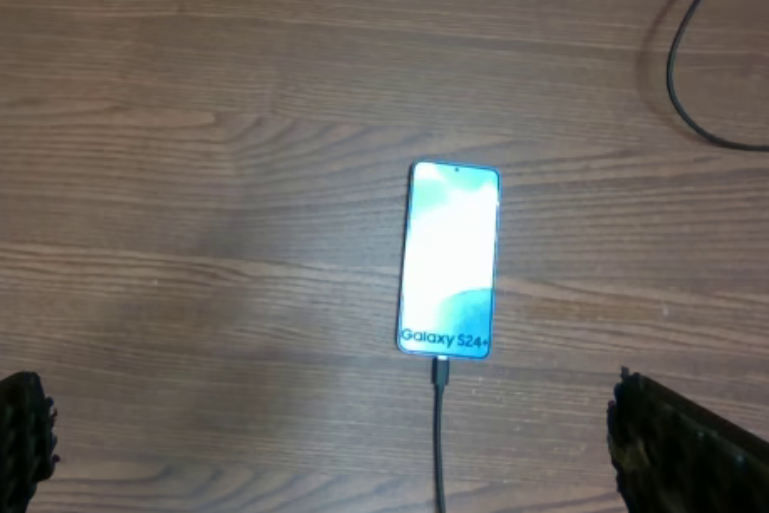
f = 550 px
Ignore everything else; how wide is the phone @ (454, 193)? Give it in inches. 2.9
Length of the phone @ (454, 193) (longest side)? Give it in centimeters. 15.5
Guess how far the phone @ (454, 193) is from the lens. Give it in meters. 0.453
